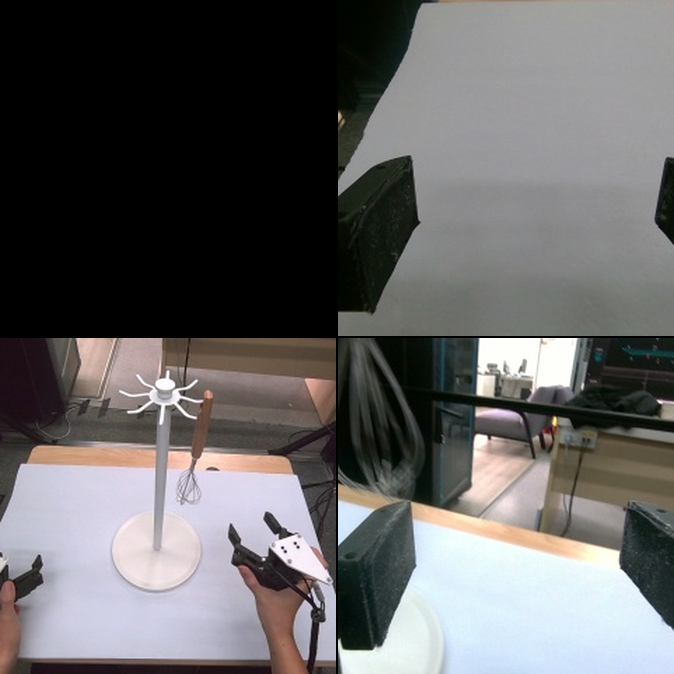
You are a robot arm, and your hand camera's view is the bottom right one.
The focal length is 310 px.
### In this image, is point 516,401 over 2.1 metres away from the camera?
no

